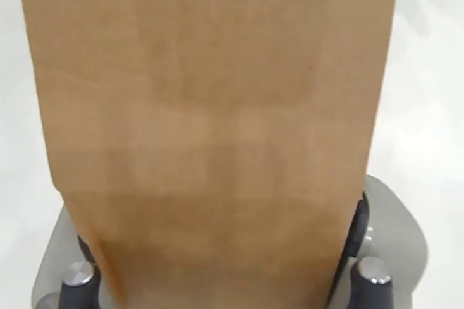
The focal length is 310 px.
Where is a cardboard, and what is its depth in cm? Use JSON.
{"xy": [209, 13], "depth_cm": 6.5}
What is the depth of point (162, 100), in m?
0.073
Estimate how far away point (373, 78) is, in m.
0.064
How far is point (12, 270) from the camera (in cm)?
20.6
